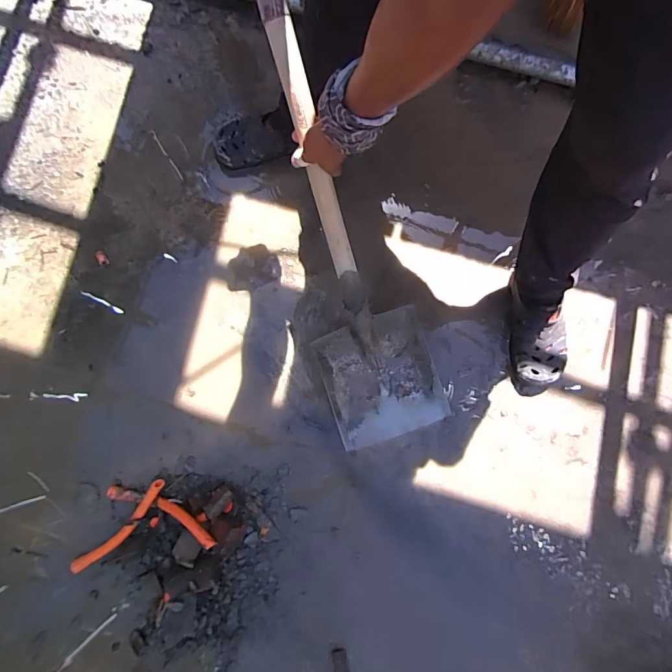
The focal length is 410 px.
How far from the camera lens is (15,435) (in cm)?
104.4

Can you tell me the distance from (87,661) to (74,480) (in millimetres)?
350

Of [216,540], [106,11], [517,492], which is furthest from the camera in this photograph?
[106,11]

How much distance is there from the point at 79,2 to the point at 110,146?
1.542 ft

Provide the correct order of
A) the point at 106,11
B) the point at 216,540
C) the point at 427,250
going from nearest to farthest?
the point at 216,540 → the point at 427,250 → the point at 106,11

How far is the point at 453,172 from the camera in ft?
3.355

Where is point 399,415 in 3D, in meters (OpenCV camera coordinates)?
(0.141, 0.177, 0.910)

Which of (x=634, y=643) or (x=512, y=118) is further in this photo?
(x=512, y=118)

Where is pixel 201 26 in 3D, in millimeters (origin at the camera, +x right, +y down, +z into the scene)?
(-369, -848, 1120)

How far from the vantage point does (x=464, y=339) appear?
0.942 metres

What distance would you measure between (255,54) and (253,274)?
605 mm

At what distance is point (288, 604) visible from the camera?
2.749ft

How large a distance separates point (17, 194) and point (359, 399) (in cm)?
100.9

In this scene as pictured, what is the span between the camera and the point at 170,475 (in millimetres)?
875

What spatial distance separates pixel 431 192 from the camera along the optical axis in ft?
3.306

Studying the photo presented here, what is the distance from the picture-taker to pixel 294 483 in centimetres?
88.2

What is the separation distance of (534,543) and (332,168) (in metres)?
0.864

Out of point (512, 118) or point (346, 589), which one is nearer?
point (346, 589)

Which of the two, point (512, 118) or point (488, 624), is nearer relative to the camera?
point (488, 624)

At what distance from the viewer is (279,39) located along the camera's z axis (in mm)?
561

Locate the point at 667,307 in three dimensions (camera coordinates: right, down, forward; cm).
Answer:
(77.6, -6.8, 95.9)

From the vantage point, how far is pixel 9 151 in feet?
3.552

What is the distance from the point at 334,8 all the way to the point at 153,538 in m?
0.996
